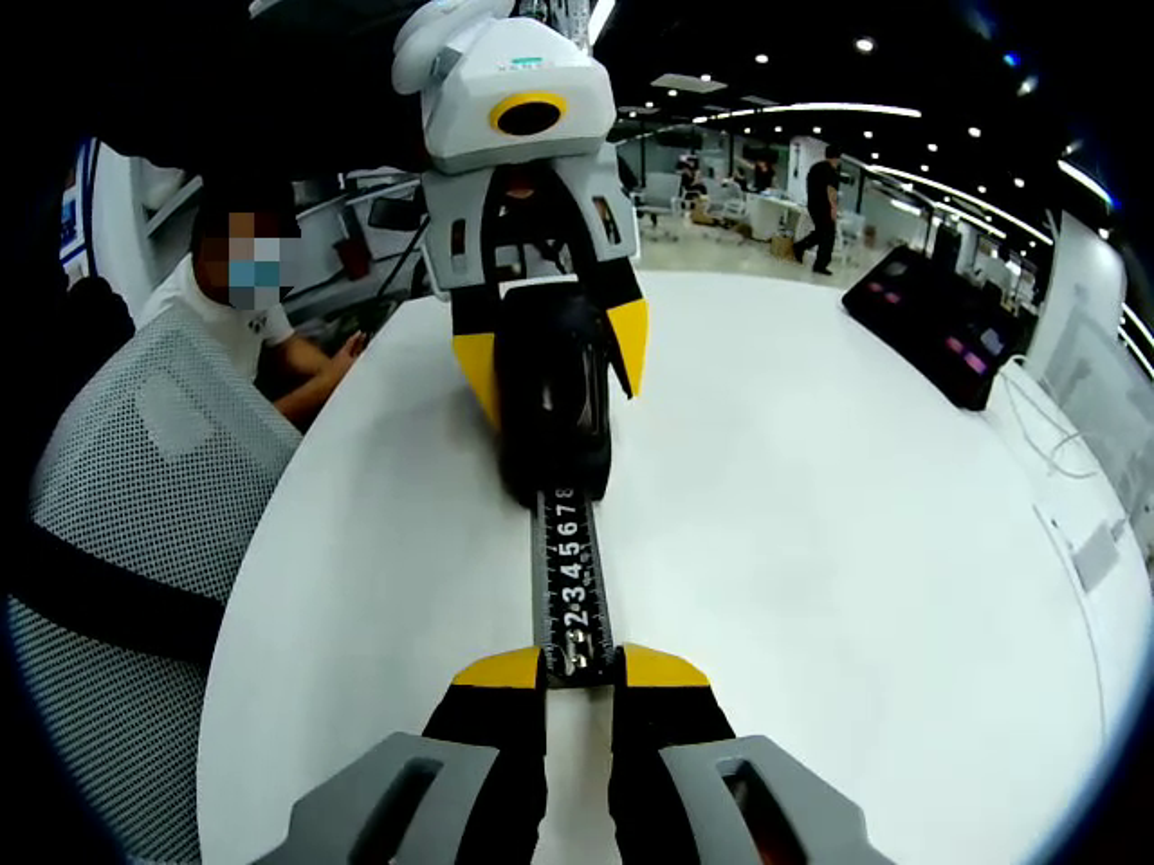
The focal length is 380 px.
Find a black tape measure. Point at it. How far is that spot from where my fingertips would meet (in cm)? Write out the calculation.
Where the fingertips would meet: at (593, 634), depth ≈ 12.5 cm
Black tape measure: at (574, 635), depth ≈ 11.9 cm
Ahead = object depth − fingertip depth = 11.9 − 12.5 = -0.6 cm
Right of the fingertips ≈ -0.7 cm
Down from the fingertips ≈ -0.3 cm
Total distance = √(ahead² + right² + down²) = √((-0.6)² + (-0.7)² + (-0.3)²) = 1.0 cm
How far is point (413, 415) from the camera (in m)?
0.24
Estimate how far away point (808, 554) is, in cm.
14.5
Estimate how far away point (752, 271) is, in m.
2.59
